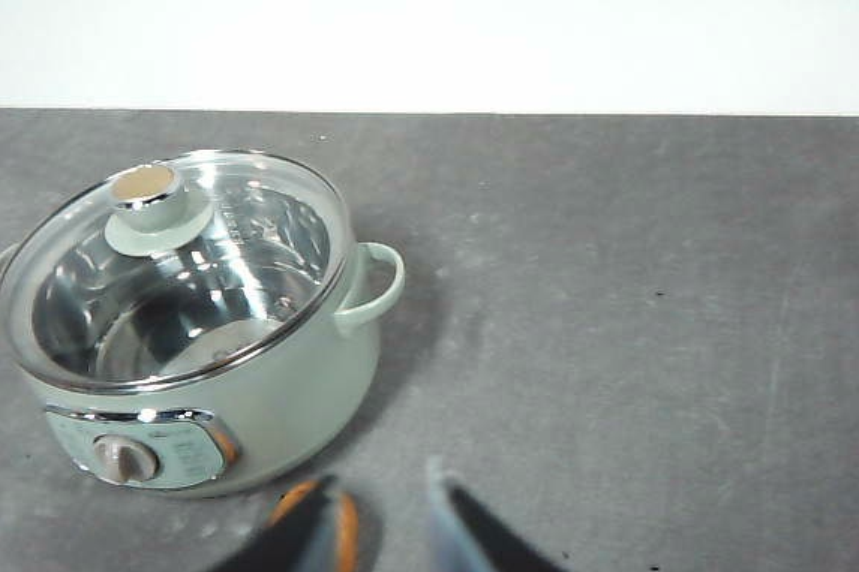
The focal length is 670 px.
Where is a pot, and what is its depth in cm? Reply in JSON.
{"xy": [188, 315], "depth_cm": 55.0}
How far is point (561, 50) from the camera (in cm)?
71.7
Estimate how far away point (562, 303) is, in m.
0.571
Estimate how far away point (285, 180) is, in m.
0.502
